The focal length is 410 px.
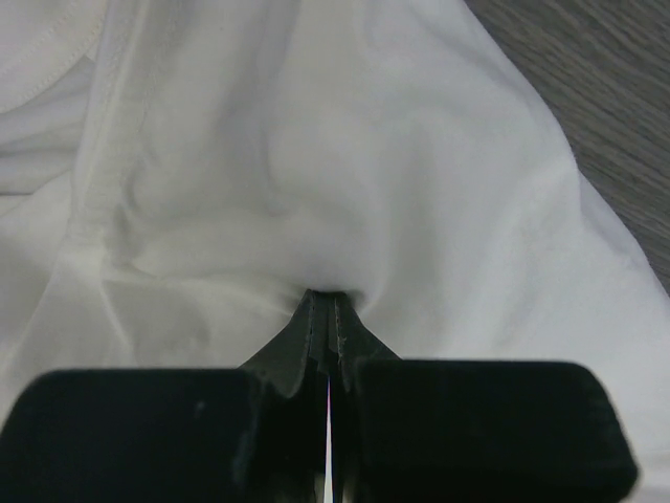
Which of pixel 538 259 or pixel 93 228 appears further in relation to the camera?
pixel 538 259

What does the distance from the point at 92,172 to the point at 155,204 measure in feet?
0.067

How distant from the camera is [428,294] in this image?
158mm

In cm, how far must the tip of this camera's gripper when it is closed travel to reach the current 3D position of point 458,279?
5.1

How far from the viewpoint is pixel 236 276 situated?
14.2 centimetres

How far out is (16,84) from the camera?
0.384 feet

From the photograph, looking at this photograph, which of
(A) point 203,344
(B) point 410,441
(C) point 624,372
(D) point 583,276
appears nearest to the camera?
(B) point 410,441

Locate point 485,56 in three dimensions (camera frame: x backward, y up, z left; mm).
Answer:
(-137, 66, -50)

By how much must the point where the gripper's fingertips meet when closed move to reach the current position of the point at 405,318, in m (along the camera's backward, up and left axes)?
(-0.010, -0.007, -0.030)

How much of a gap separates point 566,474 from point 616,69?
172 mm

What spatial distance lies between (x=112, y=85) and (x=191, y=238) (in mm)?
51

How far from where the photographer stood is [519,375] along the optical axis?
0.111 ft

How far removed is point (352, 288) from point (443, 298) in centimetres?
3.7

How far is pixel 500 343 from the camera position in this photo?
0.174 m

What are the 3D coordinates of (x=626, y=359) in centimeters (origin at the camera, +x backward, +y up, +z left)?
(-19.5, -5.1, -13.9)

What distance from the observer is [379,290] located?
154 millimetres

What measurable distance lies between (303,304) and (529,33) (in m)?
0.122

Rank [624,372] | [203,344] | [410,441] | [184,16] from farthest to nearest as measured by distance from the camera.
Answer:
[624,372], [203,344], [184,16], [410,441]

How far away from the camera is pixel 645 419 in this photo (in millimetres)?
208

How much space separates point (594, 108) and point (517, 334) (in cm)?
9.4

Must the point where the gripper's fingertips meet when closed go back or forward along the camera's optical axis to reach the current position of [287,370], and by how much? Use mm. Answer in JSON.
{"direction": "back", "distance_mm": 70}

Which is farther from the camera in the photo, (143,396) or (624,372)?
(624,372)

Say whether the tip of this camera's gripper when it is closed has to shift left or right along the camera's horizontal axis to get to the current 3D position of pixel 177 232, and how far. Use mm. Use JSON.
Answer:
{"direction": "left", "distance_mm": 49}

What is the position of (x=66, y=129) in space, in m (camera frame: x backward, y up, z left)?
(-0.123, 0.038, 0.082)

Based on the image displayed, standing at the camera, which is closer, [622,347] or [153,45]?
[153,45]

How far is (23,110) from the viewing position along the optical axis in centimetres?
11.9

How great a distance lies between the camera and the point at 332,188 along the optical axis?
0.137 m
